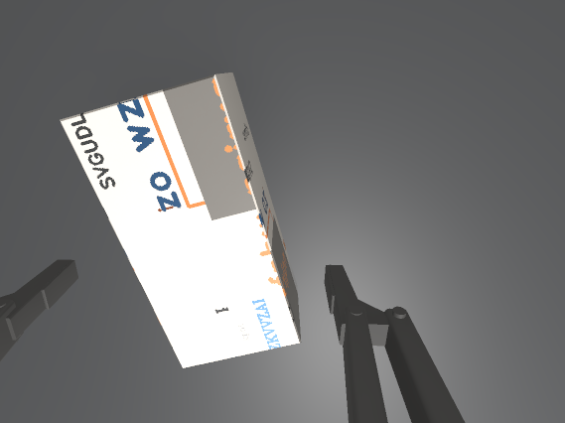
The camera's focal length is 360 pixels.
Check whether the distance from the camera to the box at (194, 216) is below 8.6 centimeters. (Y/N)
N.

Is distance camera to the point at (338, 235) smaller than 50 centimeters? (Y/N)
Y.

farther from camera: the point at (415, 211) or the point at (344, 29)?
The point at (415, 211).

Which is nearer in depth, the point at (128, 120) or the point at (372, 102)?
The point at (128, 120).

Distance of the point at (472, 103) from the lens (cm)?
21.0 centimeters.

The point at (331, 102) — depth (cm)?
21.0 centimeters.

